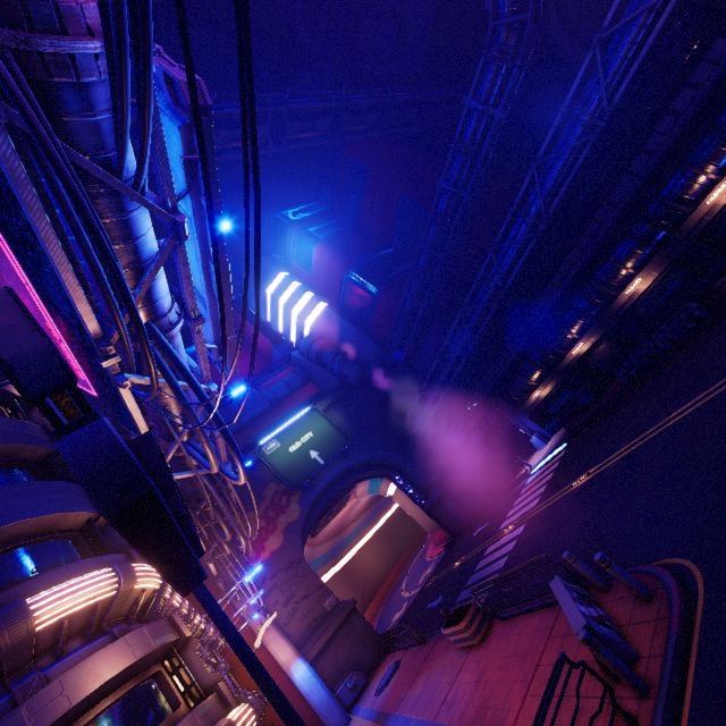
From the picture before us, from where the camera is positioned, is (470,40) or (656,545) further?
(470,40)

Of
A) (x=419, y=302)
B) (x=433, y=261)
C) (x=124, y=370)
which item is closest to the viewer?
(x=124, y=370)

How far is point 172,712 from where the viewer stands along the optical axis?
8.74 meters

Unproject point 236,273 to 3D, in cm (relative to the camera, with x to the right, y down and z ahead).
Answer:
(-1982, -1395, 5688)

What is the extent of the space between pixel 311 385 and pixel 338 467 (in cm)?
1179

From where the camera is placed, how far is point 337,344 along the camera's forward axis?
43.6m

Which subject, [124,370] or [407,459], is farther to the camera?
[407,459]

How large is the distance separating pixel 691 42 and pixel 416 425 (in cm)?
3043

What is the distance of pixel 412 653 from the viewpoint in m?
19.2

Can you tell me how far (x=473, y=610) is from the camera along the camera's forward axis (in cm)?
1294

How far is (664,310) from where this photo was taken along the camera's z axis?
20047mm

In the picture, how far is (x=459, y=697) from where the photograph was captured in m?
11.1

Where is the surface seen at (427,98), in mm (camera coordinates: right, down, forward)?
(5275, -21799, 29875)

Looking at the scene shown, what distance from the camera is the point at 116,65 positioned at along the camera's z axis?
13.5ft

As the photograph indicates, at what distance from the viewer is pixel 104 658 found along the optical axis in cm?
822

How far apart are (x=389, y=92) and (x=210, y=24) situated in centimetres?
4934

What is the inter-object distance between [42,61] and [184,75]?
198 centimetres

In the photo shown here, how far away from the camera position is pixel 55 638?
26.7 feet

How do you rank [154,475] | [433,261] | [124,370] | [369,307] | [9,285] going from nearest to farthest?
[154,475], [9,285], [124,370], [433,261], [369,307]

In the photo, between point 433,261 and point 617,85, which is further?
point 433,261

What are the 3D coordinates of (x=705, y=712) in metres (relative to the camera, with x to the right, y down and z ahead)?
(4.69, 4.79, 4.97)

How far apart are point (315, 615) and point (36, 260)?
29051mm

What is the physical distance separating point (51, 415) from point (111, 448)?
0.46 meters
